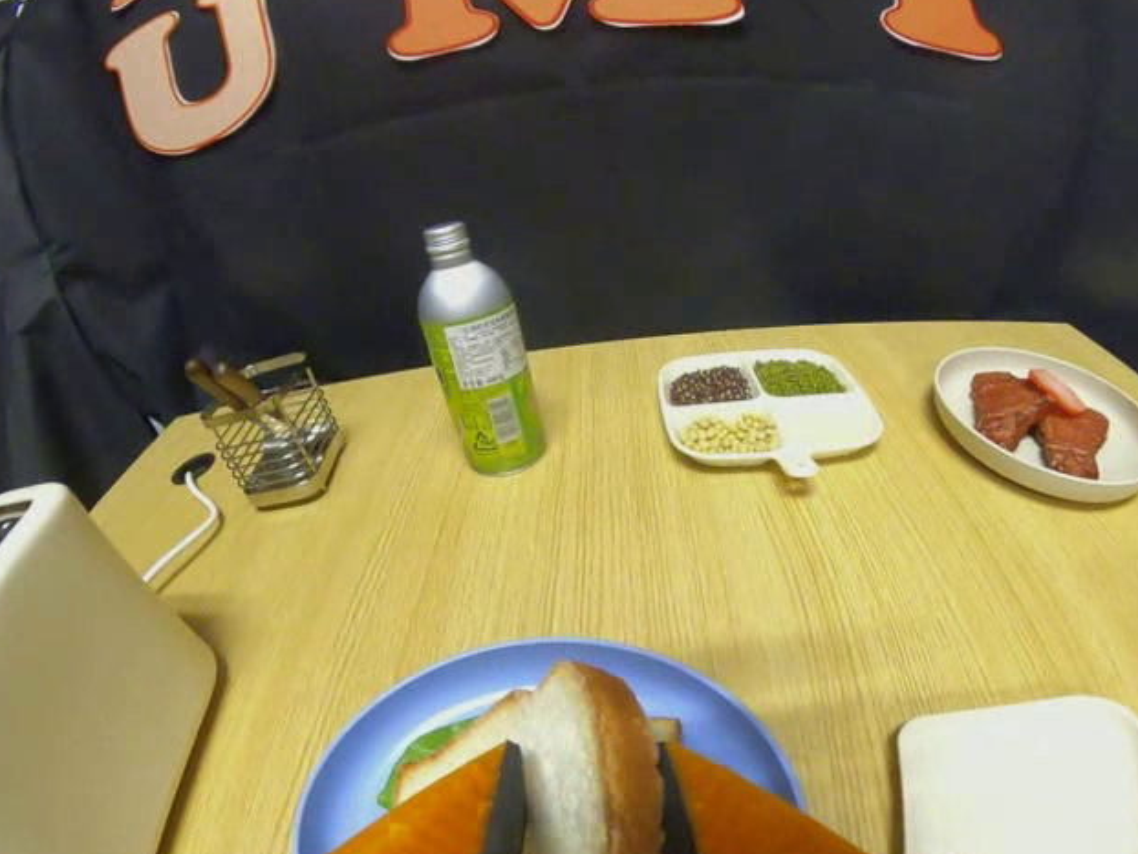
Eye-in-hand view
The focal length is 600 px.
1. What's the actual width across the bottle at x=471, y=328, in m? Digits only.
0.062
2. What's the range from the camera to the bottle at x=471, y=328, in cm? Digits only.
35.8
